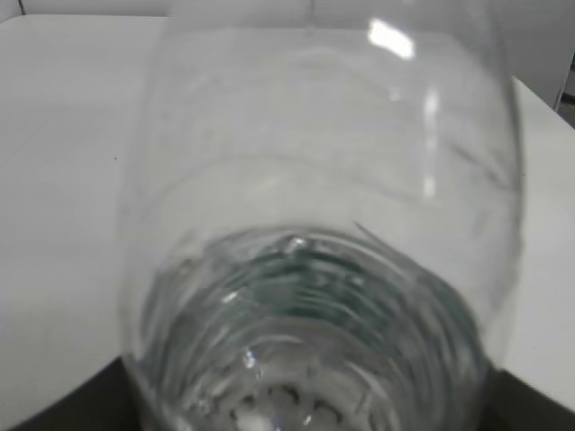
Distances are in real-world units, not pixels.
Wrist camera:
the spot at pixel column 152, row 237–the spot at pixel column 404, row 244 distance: 0.13 m
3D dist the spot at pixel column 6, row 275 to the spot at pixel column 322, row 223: 0.16 m
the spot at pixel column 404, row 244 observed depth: 0.23 m
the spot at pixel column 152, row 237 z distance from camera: 0.23 m
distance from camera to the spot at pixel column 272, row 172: 0.28 m
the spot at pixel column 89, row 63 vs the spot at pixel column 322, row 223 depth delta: 0.20 m
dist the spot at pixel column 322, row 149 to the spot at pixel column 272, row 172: 0.04 m
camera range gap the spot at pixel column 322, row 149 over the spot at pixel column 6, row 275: 0.09 m
